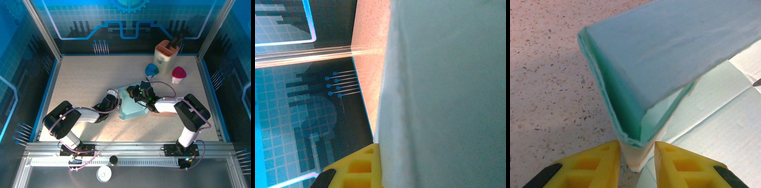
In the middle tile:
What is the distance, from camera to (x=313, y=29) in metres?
0.58

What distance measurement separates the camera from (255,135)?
1.886 feet

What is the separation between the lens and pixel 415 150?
0.07m

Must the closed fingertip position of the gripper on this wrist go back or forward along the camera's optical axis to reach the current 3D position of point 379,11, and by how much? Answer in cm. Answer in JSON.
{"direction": "forward", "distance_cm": 23.5}

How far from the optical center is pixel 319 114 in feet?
2.14

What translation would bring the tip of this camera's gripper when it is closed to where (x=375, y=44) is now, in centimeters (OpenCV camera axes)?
(-1.4, -16.2, 29.3)

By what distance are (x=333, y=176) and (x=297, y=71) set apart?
72.7 cm

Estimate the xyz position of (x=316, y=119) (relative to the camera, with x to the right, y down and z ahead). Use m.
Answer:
(-0.273, 0.100, 0.645)

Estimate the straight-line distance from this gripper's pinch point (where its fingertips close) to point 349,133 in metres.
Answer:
0.60

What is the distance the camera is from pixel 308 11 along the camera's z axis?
0.50 m

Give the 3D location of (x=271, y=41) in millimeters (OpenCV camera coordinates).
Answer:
(-417, -207, 577)

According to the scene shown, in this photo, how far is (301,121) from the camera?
628mm

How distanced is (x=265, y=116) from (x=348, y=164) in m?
0.69

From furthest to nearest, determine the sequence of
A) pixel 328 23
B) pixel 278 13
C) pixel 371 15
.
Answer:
pixel 328 23, pixel 278 13, pixel 371 15

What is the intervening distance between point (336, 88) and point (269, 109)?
27.7 cm

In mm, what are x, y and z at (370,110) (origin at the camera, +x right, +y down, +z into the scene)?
(-38, 56, 571)

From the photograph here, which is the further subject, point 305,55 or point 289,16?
point 305,55

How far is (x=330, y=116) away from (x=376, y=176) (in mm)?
645

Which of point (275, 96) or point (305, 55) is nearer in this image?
point (275, 96)

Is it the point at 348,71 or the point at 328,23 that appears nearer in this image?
the point at 328,23

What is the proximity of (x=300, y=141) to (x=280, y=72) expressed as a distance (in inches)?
12.11

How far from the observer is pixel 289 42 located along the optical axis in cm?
60.8

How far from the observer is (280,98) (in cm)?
63.1

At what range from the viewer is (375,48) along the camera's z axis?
1.293 feet

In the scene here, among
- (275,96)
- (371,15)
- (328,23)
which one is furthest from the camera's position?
(275,96)

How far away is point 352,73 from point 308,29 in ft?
0.85

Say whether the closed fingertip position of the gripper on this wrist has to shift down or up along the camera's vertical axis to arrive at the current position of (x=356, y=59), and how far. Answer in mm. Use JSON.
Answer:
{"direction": "up", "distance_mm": 185}
